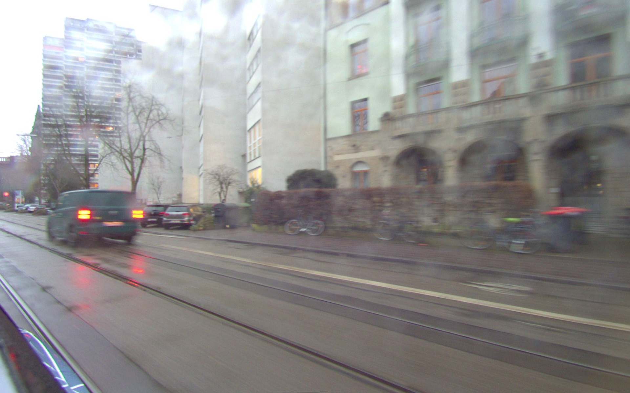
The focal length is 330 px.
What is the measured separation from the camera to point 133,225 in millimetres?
10786

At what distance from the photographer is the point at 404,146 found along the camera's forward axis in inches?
602

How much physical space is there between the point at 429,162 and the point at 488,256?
8197 millimetres

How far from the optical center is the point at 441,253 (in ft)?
29.4

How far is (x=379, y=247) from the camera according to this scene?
10260 millimetres

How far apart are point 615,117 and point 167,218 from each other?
20030mm

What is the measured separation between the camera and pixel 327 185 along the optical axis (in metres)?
15.7

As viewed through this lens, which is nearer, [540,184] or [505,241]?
[505,241]

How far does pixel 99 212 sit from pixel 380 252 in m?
8.56

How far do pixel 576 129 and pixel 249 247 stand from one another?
1207 cm

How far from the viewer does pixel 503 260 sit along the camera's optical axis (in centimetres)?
860

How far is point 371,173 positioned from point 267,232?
706 cm

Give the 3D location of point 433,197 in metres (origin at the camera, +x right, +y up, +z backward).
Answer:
(4.06, -0.08, -10.72)

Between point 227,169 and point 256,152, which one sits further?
point 227,169

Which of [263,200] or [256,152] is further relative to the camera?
[256,152]

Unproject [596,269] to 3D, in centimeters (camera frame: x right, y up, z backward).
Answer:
(592, -150, -678)

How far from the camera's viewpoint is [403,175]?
1700cm

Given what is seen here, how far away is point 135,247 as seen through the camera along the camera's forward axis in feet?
36.9

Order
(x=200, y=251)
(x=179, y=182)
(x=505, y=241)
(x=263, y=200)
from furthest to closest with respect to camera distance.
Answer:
(x=179, y=182)
(x=263, y=200)
(x=200, y=251)
(x=505, y=241)

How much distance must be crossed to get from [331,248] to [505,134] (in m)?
8.14

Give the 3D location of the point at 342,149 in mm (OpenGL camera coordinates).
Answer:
(1969, 2775, -20181)

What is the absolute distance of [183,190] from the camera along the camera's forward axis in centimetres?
3514

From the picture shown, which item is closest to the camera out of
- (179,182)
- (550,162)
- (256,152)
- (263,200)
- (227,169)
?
(550,162)
